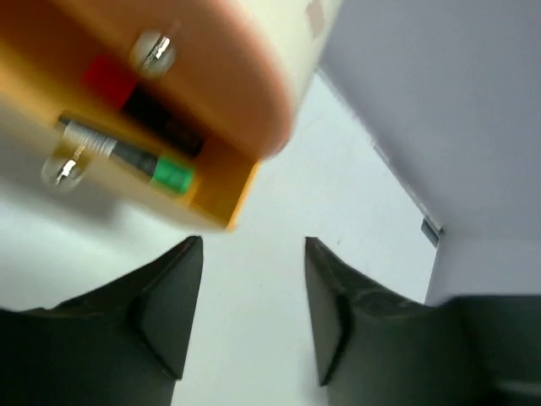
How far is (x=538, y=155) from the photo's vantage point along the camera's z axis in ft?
1.864

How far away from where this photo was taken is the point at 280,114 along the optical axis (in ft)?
0.664

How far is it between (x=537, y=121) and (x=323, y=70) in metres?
0.348

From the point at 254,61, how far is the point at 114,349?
153 mm

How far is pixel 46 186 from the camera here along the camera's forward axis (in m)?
0.316

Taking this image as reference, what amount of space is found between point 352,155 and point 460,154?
0.701ft

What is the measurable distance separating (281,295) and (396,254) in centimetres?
34.9

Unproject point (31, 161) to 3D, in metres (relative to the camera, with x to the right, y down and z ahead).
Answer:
(-0.219, -0.042, 0.309)

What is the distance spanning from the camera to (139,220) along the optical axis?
1.223 feet

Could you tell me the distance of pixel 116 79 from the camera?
0.250 m

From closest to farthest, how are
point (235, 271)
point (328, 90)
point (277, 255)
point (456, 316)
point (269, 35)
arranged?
point (456, 316), point (269, 35), point (235, 271), point (277, 255), point (328, 90)

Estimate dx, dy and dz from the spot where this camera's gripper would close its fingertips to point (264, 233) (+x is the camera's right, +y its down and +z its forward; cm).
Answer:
(0.5, 2.3, 34.0)

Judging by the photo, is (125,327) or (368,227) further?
(368,227)

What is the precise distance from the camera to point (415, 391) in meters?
0.044

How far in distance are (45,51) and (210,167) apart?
0.145 meters

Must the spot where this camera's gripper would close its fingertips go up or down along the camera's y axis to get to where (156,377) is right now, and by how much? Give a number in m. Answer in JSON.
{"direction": "down", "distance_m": 0.028}

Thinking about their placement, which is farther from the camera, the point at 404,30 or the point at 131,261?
the point at 404,30

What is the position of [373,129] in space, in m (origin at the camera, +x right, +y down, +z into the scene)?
(0.222, -0.155, 0.674)

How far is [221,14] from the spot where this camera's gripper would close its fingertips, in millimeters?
107

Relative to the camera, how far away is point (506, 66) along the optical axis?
462 millimetres

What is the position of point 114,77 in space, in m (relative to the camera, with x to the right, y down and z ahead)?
(-0.113, -0.097, 0.249)

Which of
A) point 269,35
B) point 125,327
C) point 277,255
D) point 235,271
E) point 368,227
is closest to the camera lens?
point 125,327

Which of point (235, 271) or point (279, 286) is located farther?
point (279, 286)

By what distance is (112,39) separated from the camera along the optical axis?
188 millimetres

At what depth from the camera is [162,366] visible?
90mm

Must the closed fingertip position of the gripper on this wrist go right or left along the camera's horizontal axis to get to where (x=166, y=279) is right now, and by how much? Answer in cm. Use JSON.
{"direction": "left", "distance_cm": 2.2}

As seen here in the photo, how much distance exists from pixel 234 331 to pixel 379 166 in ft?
1.483
